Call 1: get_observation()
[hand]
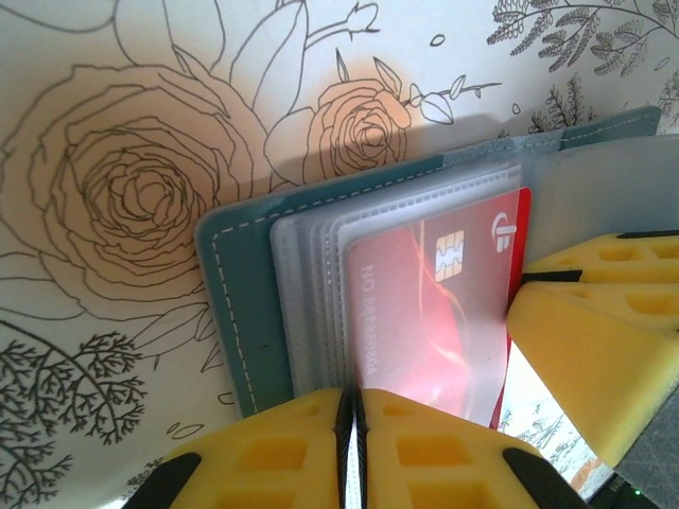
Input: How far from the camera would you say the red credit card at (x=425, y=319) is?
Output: That's 0.096 m.
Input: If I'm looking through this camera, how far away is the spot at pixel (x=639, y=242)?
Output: Its depth is about 0.116 m.
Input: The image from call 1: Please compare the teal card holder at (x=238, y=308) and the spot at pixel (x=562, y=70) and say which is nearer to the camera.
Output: The teal card holder at (x=238, y=308) is closest.
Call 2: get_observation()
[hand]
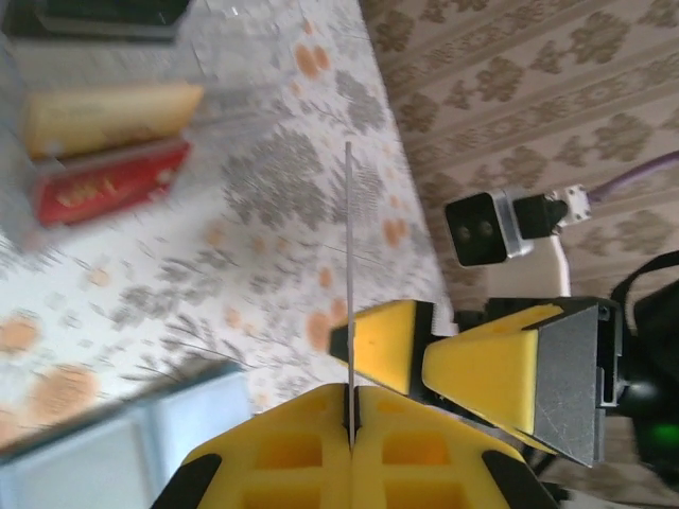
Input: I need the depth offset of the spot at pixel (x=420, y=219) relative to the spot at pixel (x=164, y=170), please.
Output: 0.428 m more distance.
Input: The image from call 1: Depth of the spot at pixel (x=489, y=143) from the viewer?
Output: 0.109 m.
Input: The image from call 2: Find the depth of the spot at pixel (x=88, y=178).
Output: Approximately 0.195 m.
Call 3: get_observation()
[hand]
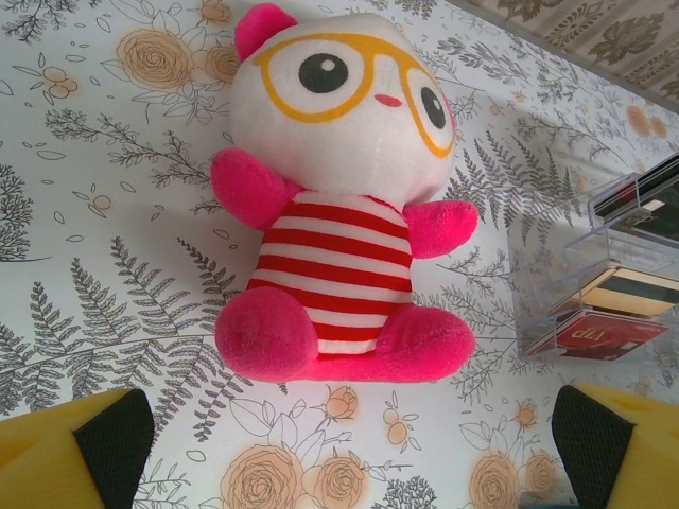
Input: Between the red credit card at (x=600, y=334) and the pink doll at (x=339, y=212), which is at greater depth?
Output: The red credit card sits farther back.
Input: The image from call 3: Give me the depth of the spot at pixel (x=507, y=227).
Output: Depth: 0.323 m.
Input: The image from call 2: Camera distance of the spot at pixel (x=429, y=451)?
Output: Close to 0.071 m.
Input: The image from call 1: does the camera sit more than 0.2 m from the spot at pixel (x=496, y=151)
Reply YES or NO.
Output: NO
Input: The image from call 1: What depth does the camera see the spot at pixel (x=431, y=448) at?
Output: The depth is 0.069 m.
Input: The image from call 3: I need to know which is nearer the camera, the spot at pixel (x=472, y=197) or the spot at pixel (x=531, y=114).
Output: the spot at pixel (x=472, y=197)
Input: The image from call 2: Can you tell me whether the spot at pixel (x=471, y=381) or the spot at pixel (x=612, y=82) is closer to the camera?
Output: That's the spot at pixel (x=471, y=381).
